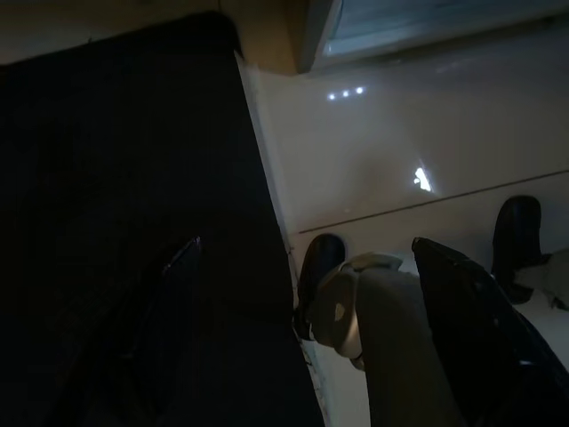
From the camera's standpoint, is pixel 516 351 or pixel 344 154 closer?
pixel 516 351

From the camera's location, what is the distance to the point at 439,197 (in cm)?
61.9

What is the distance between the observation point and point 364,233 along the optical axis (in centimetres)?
63.2

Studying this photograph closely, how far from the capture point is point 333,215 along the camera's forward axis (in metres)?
0.636

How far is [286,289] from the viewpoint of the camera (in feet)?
1.951

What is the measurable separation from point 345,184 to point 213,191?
227mm

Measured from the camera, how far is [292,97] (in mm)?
614

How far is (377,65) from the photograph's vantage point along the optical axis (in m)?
0.596

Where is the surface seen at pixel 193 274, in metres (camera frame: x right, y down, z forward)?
(-0.026, 0.017, 0.103)

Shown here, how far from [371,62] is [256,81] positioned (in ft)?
0.646

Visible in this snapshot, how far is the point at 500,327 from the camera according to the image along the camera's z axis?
70mm

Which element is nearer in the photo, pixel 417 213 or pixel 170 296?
pixel 170 296

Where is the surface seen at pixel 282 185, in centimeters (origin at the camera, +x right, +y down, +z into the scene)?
(-0.3, -5.3, 64.1)

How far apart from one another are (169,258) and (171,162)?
53.3 centimetres

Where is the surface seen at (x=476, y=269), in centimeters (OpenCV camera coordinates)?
(4.6, 1.3, 8.4)

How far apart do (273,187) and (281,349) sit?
27.7 centimetres

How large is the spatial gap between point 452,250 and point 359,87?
561 millimetres

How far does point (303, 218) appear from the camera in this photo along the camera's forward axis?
634 millimetres

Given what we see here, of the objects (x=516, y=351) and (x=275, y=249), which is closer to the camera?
(x=516, y=351)

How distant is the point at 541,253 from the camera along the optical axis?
0.624 metres
